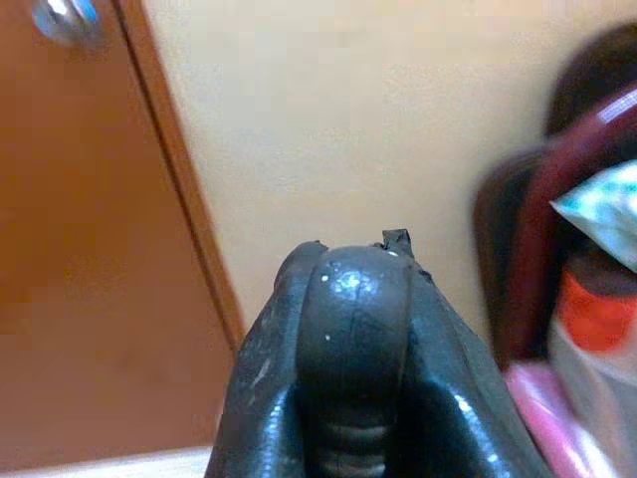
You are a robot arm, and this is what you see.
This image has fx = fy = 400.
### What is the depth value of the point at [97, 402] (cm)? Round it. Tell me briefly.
The point at [97, 402] lies at roughly 85 centimeters from the camera.

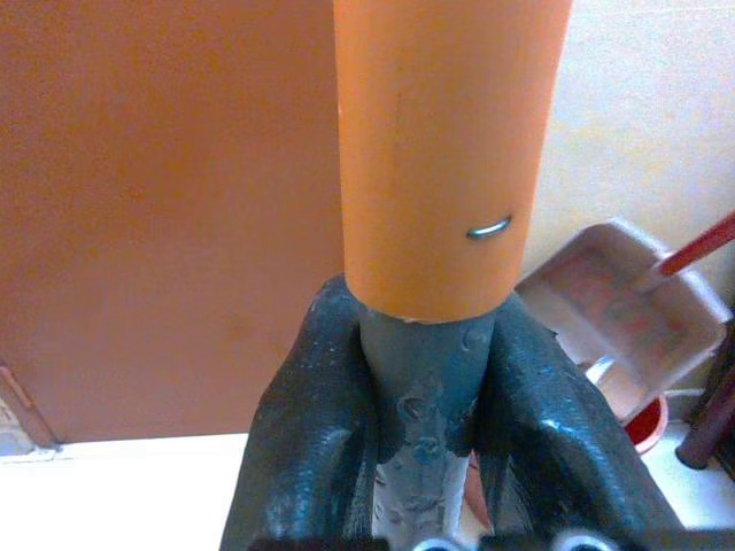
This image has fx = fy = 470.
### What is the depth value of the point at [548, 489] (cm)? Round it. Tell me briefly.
The point at [548, 489] lies at roughly 6 centimeters from the camera.

